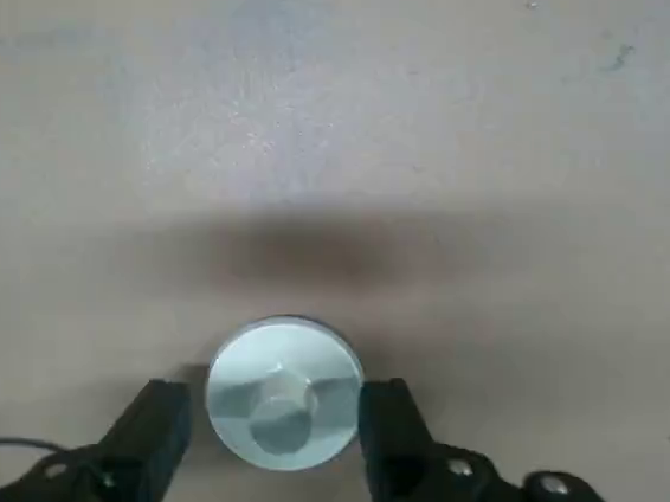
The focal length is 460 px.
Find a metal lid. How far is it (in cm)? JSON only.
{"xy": [283, 393], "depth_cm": 16.7}
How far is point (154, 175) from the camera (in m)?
0.170
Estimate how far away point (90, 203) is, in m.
0.171
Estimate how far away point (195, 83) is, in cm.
16.5
